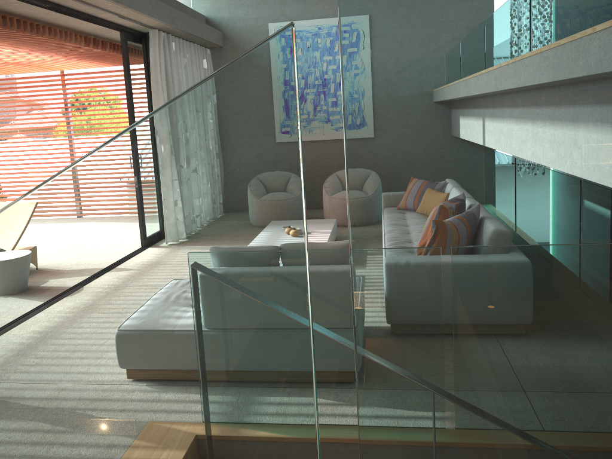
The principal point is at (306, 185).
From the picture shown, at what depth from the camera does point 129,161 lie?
22.2 inches

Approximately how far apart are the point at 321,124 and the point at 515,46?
876 centimetres

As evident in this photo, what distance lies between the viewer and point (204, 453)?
0.60m

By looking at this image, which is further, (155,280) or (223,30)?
(223,30)

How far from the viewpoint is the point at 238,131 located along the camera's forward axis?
54 centimetres

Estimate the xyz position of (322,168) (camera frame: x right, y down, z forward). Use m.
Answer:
(0.29, -0.30, 9.34)

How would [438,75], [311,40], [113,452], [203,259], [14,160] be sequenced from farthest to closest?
[14,160] → [311,40] → [113,452] → [203,259] → [438,75]

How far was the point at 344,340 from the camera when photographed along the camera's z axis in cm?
259

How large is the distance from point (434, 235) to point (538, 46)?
0.67ft

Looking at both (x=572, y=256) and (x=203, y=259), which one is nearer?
(x=572, y=256)

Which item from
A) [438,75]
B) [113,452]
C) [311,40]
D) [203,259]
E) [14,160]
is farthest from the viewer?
[14,160]

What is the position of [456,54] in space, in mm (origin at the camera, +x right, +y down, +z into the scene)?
(144, -125, 503)

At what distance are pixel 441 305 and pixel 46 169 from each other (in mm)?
18897

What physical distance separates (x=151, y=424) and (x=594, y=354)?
482 millimetres

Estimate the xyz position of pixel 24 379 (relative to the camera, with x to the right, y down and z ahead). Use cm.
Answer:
(-33, 23, 62)

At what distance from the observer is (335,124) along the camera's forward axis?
9176 millimetres

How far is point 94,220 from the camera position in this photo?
579 millimetres

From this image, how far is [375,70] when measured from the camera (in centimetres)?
52

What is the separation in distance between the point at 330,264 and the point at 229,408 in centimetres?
217

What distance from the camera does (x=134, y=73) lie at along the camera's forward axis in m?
7.23

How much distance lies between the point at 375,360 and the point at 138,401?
0.27 metres

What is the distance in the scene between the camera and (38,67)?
9155 millimetres

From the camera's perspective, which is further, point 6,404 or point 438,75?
point 6,404
